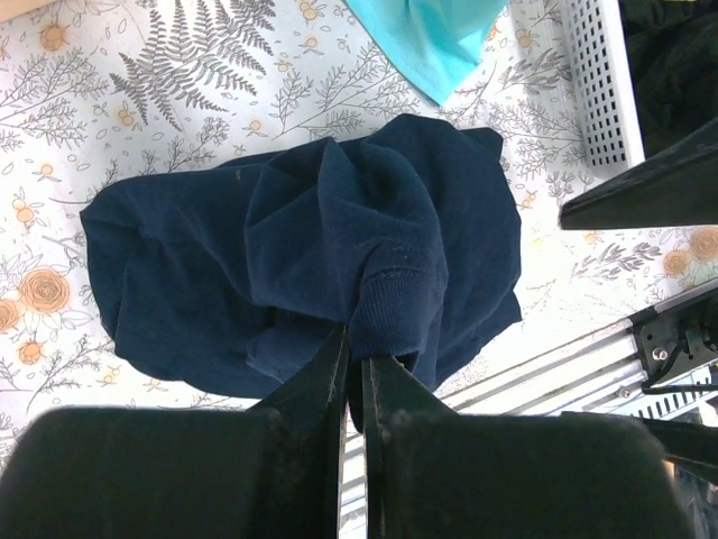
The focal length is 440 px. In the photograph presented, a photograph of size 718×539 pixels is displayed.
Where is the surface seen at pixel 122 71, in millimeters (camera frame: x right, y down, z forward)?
(-202, -172, 363)

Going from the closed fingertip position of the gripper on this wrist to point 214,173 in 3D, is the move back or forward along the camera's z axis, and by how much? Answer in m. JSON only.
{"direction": "forward", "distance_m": 0.162}

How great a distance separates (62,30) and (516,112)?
402mm

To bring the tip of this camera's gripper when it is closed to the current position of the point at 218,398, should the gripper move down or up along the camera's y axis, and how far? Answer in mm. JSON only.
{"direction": "down", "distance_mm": 94}

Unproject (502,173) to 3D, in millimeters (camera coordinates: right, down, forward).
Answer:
(114, -83, 355)

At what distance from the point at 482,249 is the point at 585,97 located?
0.607 feet

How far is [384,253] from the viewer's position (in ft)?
0.447

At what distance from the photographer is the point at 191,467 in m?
0.032

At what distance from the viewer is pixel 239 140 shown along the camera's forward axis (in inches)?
15.07

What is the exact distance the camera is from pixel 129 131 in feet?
1.210

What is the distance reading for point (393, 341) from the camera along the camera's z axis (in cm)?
11.7

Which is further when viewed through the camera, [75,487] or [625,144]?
[625,144]

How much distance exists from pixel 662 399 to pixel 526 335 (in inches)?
7.19

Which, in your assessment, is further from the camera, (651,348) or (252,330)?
(651,348)

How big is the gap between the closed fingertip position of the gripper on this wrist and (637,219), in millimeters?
103

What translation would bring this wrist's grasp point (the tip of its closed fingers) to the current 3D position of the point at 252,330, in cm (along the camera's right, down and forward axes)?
(-8.1, 2.4, 18.9)

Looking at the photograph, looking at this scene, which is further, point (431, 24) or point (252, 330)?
point (431, 24)

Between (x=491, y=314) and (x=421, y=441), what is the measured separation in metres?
0.374

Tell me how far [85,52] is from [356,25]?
0.229 m

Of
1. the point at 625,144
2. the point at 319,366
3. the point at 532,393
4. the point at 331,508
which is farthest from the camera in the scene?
the point at 532,393

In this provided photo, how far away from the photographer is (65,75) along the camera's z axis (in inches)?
14.07

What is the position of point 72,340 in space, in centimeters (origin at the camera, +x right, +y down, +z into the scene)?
(-25.5, 5.7, 37.9)

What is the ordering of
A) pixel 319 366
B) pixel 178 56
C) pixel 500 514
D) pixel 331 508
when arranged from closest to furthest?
pixel 500 514 < pixel 331 508 < pixel 319 366 < pixel 178 56

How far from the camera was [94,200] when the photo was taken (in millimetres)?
332

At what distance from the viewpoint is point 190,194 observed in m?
0.309

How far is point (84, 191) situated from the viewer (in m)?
0.369

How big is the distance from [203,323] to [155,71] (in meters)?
0.219
